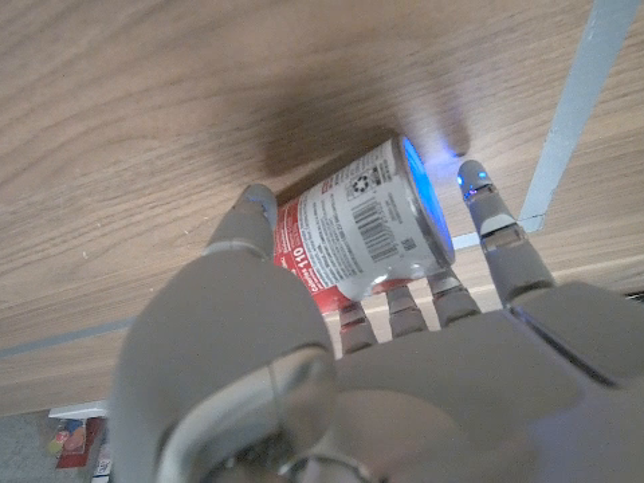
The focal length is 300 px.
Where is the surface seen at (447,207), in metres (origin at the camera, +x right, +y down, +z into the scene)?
(0.087, -0.021, 0.203)

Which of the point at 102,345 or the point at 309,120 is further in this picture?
the point at 102,345

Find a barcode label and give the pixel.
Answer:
(357, 232)

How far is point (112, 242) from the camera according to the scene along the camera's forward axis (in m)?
0.213

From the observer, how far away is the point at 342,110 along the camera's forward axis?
0.145 meters

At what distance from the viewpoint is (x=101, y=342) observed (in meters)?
0.361

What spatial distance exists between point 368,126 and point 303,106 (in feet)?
0.110

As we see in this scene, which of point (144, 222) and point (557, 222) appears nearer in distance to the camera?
point (144, 222)

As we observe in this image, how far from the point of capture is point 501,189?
0.192 meters

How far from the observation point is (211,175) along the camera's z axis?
0.561ft

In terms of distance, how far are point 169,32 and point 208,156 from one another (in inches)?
2.12

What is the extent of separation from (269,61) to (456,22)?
0.249ft

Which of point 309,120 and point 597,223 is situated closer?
point 309,120

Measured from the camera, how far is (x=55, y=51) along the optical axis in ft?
0.398

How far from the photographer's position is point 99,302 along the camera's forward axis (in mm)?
282

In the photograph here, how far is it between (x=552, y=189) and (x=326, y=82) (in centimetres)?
16.7

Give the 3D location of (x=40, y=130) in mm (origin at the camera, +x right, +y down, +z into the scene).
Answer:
(-131, -47, 146)

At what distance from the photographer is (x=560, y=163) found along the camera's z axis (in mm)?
178
